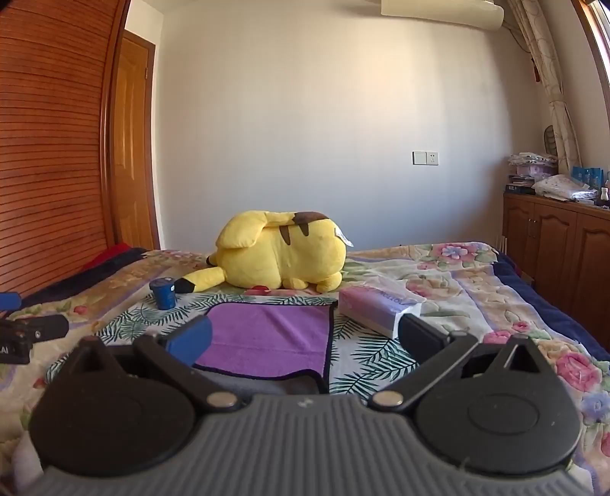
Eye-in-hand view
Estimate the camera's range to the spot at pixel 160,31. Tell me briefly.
The spot at pixel 160,31 sits about 5.2ft away.
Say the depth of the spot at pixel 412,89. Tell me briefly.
Its depth is about 4.9ft.
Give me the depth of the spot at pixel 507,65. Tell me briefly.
The depth is 4.2ft.
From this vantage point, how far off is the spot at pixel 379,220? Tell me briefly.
About 5.7ft.
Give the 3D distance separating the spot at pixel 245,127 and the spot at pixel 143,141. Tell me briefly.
About 2.6ft.
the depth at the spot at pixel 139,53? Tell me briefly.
4.8ft, roughly.
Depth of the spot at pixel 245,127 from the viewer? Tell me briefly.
The spot at pixel 245,127 sits about 5.6ft away.
